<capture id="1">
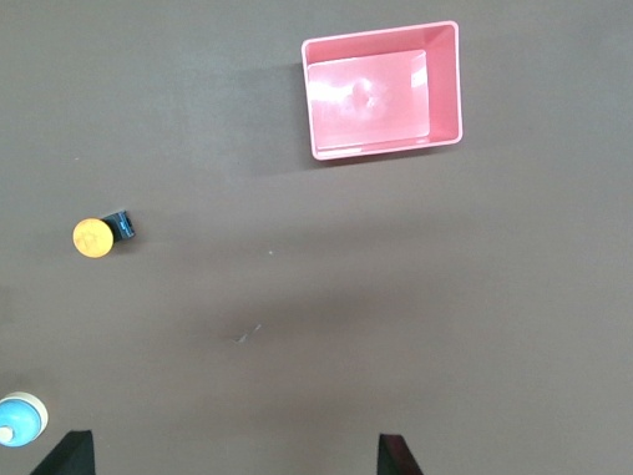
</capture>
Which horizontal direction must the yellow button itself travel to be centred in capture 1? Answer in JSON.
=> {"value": "right"}
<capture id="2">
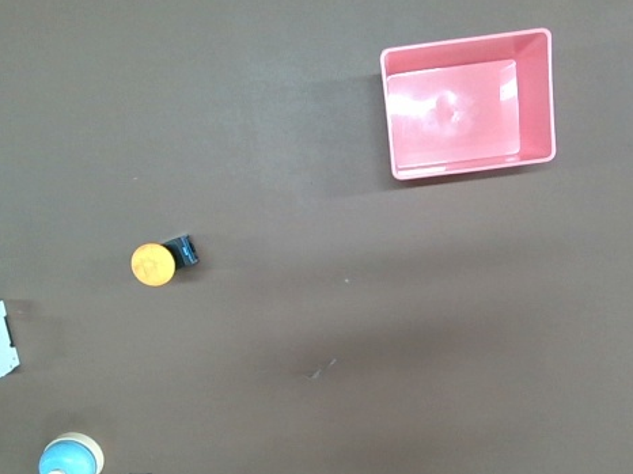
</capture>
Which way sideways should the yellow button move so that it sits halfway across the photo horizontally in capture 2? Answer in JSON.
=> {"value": "right"}
